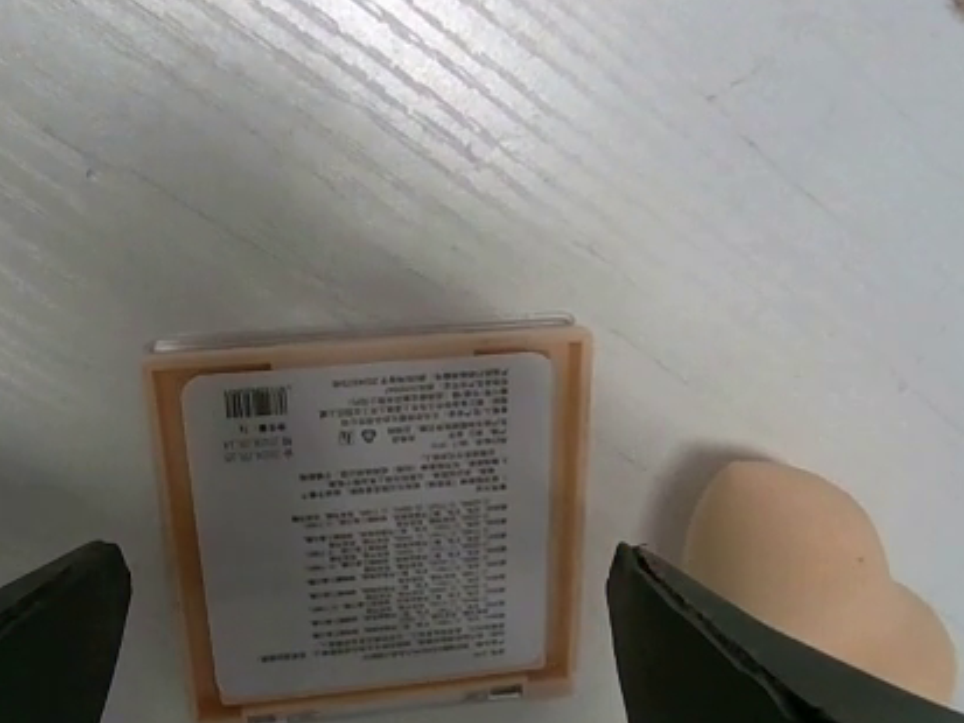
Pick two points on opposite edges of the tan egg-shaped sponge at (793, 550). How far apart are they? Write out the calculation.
Physical size ≈ 4.7 cm
Opposite edges: (698, 503), (942, 625)
Apparent size = √((942 - 698)² + (625 - 503)²) = 273 px
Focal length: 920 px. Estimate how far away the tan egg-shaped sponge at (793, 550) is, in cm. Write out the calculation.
Distance = focal length · physical size / apparent size = 920 · 4.7 / 273 = 15.8 cm
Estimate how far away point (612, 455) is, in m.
0.16
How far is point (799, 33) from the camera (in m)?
0.14
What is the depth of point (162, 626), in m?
0.16
